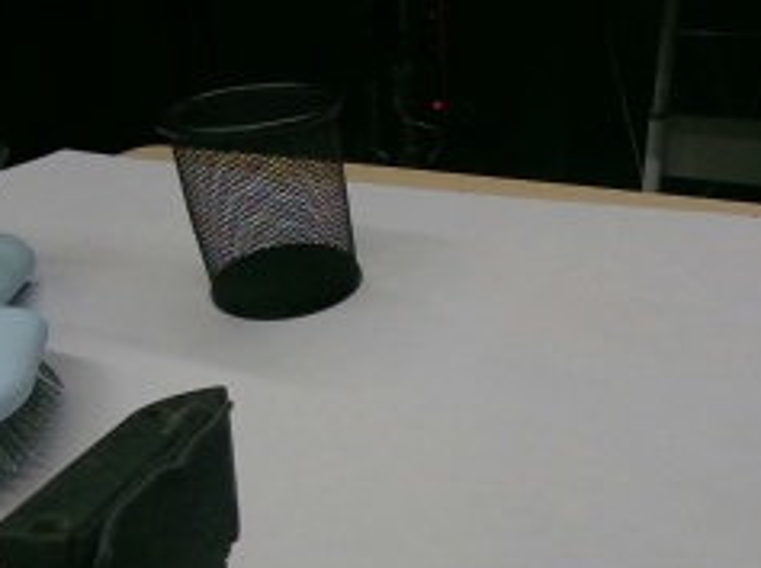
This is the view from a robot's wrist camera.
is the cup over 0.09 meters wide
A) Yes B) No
B
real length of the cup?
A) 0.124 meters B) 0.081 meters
A
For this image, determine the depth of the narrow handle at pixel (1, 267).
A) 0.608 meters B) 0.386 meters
B
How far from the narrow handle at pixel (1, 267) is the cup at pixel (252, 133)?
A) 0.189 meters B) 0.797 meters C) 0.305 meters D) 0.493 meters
A
